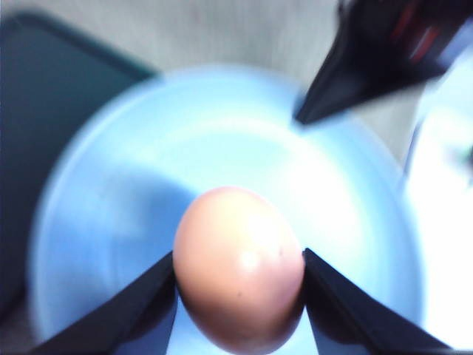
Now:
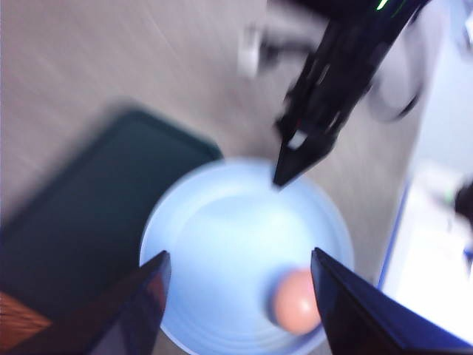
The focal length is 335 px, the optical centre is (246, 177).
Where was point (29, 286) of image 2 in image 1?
out of view
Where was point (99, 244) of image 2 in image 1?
out of view
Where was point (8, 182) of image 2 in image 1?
out of view
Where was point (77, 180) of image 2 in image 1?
out of view
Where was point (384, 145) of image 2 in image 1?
hidden
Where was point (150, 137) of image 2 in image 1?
[40, 36]
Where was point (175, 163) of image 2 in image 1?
[83, 79]
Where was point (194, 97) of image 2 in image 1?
out of view
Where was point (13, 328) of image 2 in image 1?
out of view
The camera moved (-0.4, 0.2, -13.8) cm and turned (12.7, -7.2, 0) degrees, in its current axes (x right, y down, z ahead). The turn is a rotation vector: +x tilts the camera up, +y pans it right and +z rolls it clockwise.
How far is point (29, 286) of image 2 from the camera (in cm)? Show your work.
Match in image 1: out of view, so can't triangulate
Depth by eye ≈ 33.4 cm
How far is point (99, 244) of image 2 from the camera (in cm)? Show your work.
Match in image 1: out of view, so can't triangulate
Depth by eye ≈ 36.7 cm
